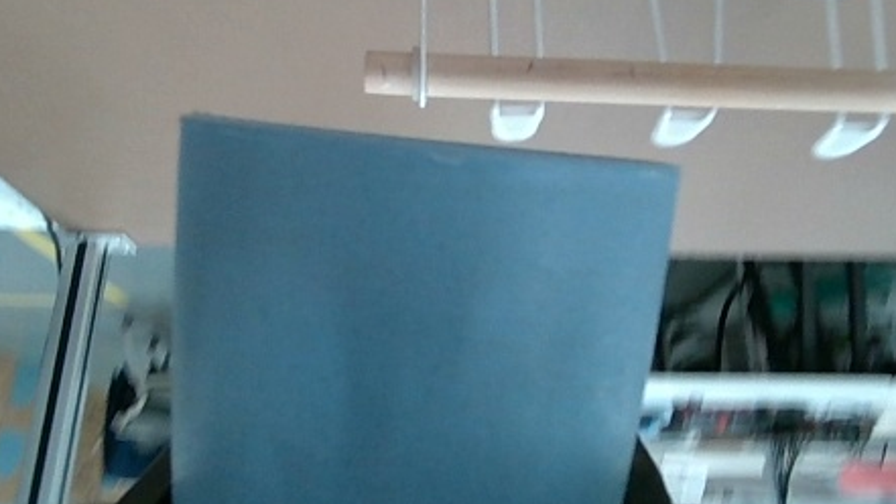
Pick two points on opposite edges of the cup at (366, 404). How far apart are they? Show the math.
Actual size ≈ 7.1 cm
Edge pixels: (174, 384), (637, 433)
Size in the image = √((637 - 174)² + (433 - 384)²) = 466 px
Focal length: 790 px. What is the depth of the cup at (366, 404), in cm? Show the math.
Depth = focal length · actual size / size in the image = 790 · 7.1 / 466 = 12.0 cm
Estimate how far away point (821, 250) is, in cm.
93.2
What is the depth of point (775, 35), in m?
0.530
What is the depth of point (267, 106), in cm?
62.6
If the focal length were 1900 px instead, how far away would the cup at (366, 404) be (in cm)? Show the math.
Depth = focal length · actual size / size in the image = 1900 · 7.1 / 466 = 28.9 cm
